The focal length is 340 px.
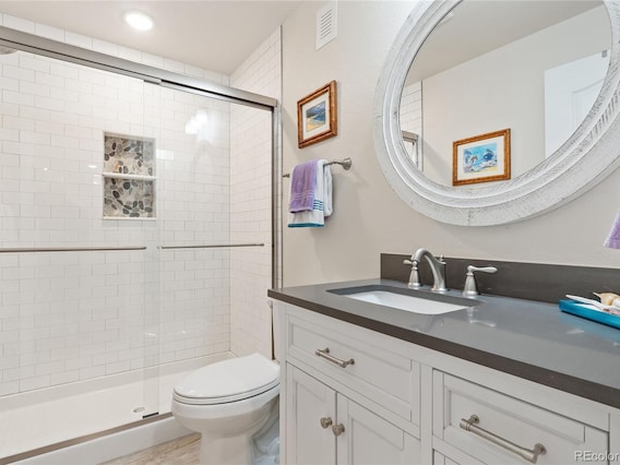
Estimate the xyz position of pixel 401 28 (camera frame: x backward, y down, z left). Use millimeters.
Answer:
(-1423, -831, -370)

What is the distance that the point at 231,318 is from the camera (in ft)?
8.30

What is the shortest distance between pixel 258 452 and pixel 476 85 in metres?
1.79

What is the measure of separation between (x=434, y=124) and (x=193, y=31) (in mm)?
1884

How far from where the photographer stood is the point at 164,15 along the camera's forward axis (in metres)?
2.15

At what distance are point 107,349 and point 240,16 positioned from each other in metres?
2.44

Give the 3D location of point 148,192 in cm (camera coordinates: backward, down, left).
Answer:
(-229, -27, 109)

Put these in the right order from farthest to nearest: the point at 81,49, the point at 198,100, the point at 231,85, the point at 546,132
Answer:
the point at 231,85, the point at 198,100, the point at 81,49, the point at 546,132

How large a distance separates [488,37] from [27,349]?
2.97 meters

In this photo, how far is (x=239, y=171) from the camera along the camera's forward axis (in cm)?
242

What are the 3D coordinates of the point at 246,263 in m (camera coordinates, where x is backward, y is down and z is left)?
(-2.45, 0.22, 0.46)

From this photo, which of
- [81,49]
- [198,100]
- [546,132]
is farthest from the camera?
[198,100]

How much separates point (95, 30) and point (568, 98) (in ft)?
9.01

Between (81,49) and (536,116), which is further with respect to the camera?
(81,49)

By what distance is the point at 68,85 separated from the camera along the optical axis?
7.50 ft

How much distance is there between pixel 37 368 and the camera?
218 centimetres

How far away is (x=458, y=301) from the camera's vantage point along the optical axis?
109cm

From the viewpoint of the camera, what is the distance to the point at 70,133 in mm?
2296

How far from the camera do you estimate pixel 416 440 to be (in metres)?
0.73

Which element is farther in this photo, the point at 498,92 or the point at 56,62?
the point at 56,62

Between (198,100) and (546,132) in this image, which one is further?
(198,100)

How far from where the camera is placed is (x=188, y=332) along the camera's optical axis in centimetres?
239

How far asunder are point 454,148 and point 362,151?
47 cm
